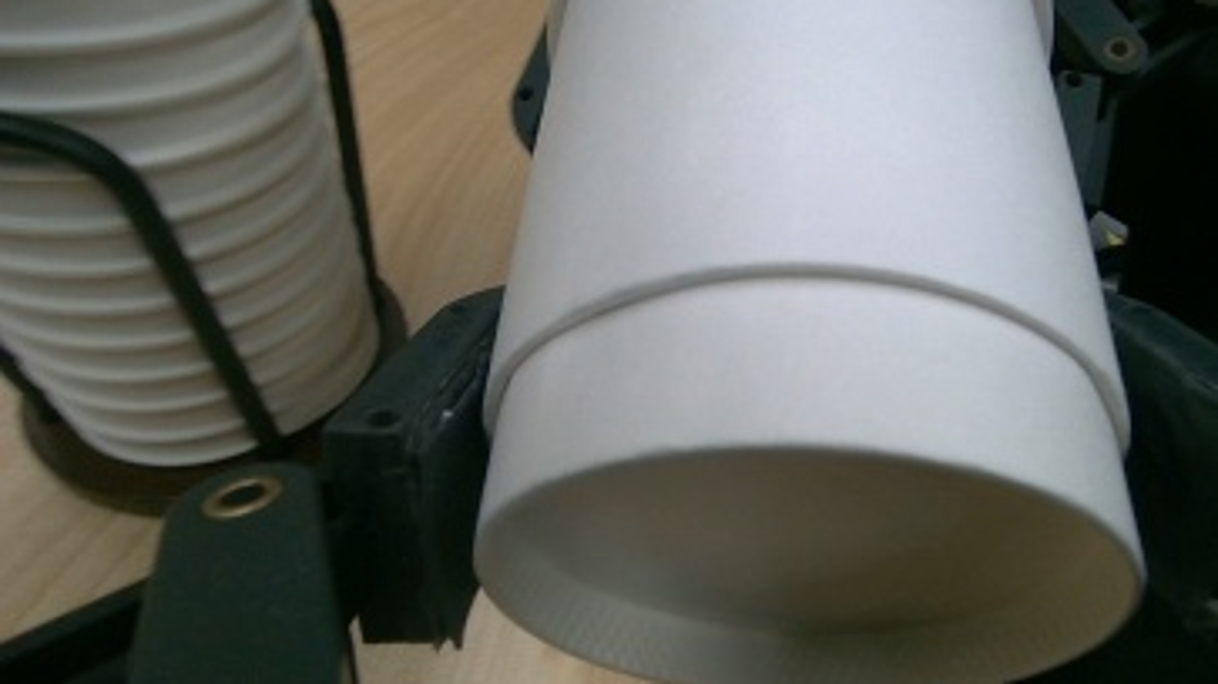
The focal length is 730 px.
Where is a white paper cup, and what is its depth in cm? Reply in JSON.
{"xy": [850, 165], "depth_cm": 6.1}
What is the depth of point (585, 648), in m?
0.081
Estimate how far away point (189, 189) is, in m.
0.156
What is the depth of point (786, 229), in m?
0.058
